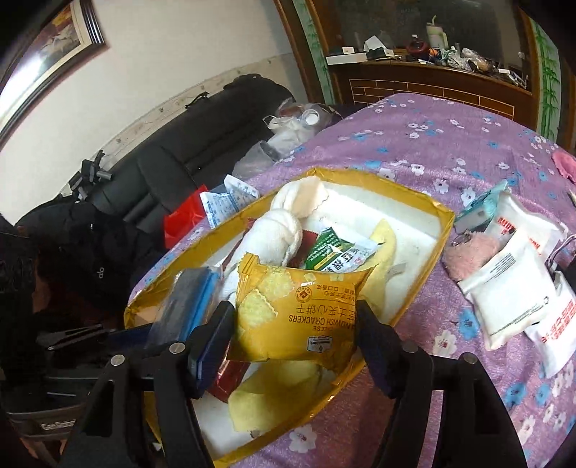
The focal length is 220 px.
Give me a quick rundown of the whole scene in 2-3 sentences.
A gripper is holding a shiny golden packet over an open box with a yellow rim and white inside, which has soft items and packets in it. The box sits on a purple flowered sheet with more packets scattered to the right. Behind it are a black padded surface along the wall and a wooden shelf with clutter on it.
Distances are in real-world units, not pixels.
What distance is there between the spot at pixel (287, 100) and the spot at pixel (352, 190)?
43.3 inches
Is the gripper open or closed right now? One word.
Closed
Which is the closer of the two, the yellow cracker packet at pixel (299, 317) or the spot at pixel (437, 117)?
The yellow cracker packet at pixel (299, 317)
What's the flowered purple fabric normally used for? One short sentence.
It's used to cover a bed mattress.
